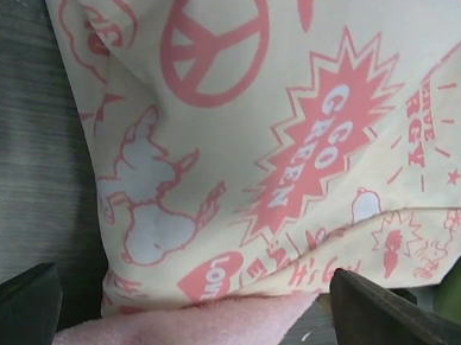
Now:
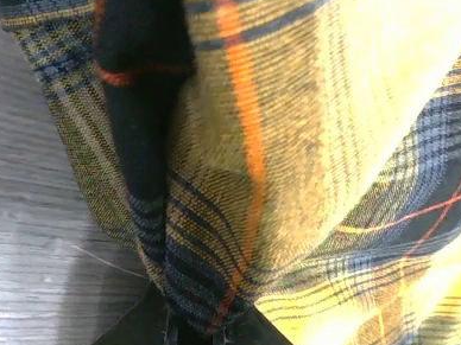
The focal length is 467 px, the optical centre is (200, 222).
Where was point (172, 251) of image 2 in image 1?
moved
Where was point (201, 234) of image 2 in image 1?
moved
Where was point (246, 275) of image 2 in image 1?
moved
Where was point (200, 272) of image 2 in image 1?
moved
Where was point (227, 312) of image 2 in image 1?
on the gripper
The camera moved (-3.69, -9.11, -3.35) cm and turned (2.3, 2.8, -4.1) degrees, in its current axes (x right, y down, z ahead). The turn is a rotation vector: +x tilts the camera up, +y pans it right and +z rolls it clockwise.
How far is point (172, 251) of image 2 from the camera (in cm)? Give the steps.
Match in image 1: it moved, so can't triangulate
Depth by eye: about 9.4 cm
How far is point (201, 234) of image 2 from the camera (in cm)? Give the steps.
Match in image 1: it moved, so can't triangulate
Depth by eye: about 9.0 cm
